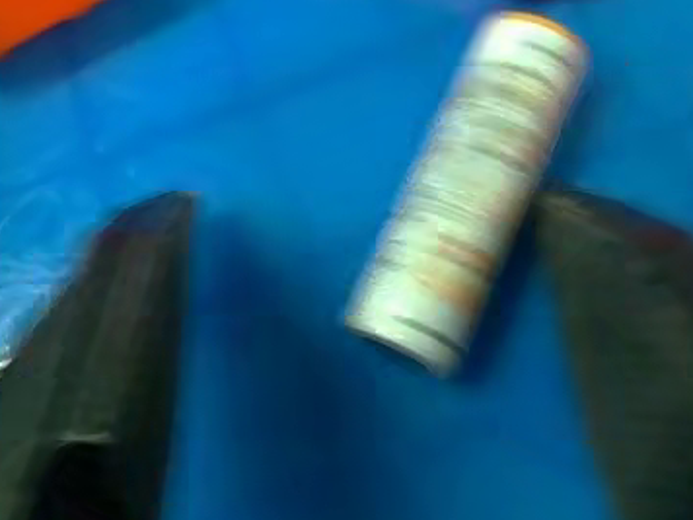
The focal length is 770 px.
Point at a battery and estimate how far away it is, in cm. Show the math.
Pixel: (466, 191)
Opposite edges: (415, 160), (525, 212)
Size in pixels = sqrt((525 - 415)^2 + (212 - 160)^2) = 122 px
Actual size: about 1.5 cm
Depth = focal length * actual size / size in pixels = 770 * 1.5 / 122 = 9.5 cm
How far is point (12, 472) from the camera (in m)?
0.058
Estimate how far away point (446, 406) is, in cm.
9.6
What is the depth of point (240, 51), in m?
0.121
